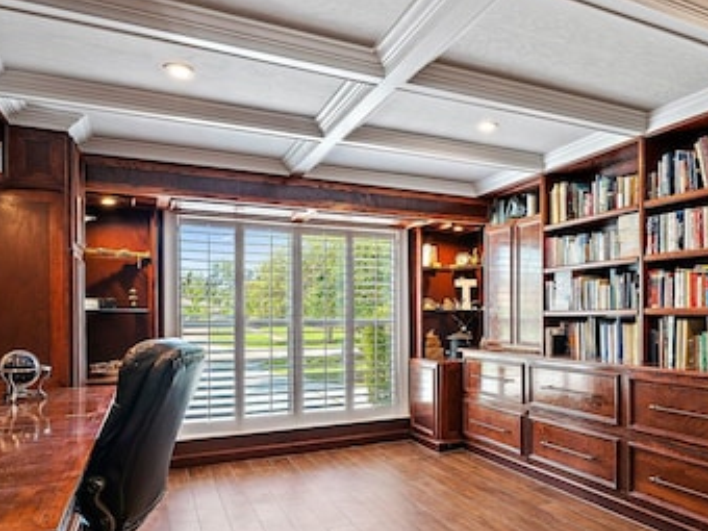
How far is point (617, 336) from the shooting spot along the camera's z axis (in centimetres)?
361

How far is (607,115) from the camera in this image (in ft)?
10.8

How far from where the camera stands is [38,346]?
3656mm

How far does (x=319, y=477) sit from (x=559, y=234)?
257 centimetres

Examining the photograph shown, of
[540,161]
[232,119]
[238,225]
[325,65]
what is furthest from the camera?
[238,225]

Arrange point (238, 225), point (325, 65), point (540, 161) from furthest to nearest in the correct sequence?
point (238, 225)
point (540, 161)
point (325, 65)

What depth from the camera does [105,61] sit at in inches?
122

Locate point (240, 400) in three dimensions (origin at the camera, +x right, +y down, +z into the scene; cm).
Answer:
(-92, 117, 525)

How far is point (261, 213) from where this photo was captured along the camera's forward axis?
522 cm

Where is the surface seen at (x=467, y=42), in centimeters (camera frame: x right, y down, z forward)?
(52, -97, 266)

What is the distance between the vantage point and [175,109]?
11.6 ft

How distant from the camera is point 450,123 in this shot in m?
3.79

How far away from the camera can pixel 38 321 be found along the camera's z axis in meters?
3.67

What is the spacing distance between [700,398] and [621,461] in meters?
0.69

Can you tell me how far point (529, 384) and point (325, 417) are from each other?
6.83 ft

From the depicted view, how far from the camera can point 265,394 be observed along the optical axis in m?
5.34

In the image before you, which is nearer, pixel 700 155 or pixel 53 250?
pixel 700 155

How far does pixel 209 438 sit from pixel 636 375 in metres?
3.42

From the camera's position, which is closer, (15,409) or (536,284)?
(15,409)

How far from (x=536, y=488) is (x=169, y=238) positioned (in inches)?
137

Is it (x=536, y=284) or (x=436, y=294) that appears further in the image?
(x=436, y=294)

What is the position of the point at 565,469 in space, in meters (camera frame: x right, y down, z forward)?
(1.40, 1.36, 3.66)

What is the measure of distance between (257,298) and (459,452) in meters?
2.20
